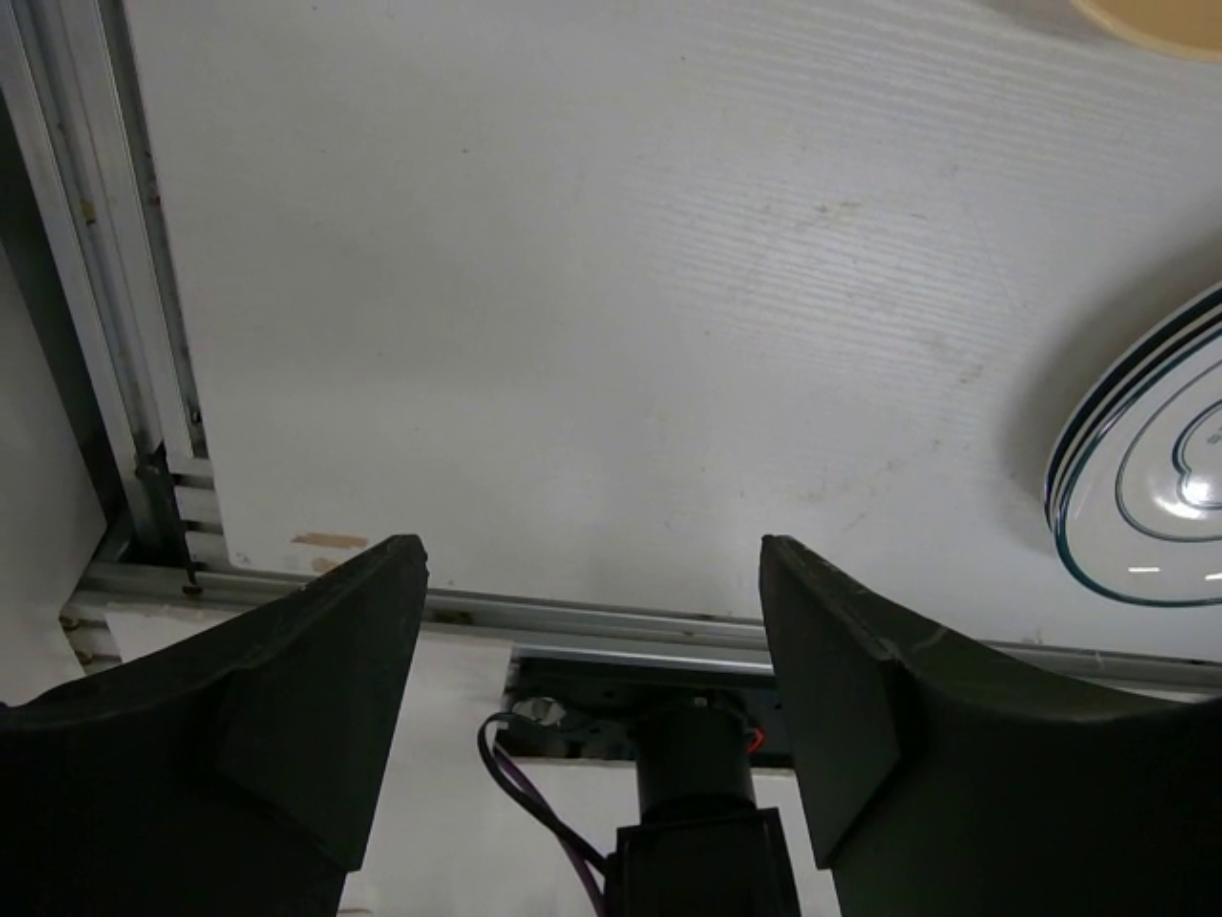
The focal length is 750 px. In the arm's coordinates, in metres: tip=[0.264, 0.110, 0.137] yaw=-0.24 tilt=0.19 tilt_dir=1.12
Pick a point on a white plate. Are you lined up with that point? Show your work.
White plate: pixel (1138, 507)
Where the gripper would land: (582, 273)
Offset right in the picture ≈ 0.232 m
Offset up in the picture ≈ -0.110 m
Picture right, in the arm's axes = (cos(yaw), sin(yaw)) = (cos(-0.24), sin(-0.24)) = (0.971, -0.238)
Picture up, in the arm's axes = (-sin(yaw), cos(yaw)) = (0.238, 0.971)
Move = offset right × picture right + offset up × picture up = 0.232 × (0.971, -0.238) + (-0.110) × (0.238, 0.971) = (0.199, -0.162) m
Goal = tip + move = (0.264, 0.110) + (0.199, -0.162) = (0.463, -0.052) m
Length of the move = √(0.199² + (-0.162)²) = 0.257 m
Lined up (within 0.02 m)? 0.257 ≥ 0.02, so no
